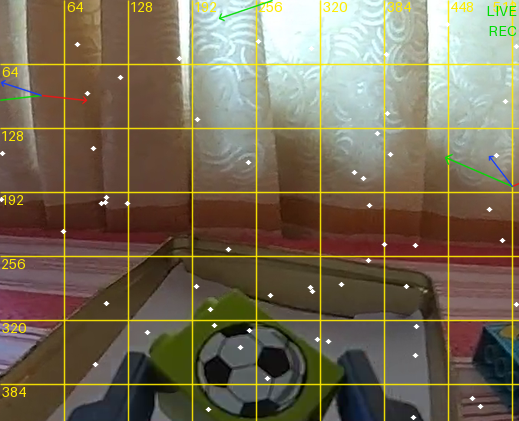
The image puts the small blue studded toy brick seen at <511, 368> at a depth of 25 cm.
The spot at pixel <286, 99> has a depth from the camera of 50 cm.
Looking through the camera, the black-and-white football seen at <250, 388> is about 10 cm away.
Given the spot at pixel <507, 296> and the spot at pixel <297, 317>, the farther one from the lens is the spot at pixel <507, 296>.
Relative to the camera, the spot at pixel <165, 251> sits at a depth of 33 cm.
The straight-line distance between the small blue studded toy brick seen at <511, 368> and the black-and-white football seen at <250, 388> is 23 cm.
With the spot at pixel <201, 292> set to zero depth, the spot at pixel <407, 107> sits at 11 cm.
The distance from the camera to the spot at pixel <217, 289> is 35 cm.
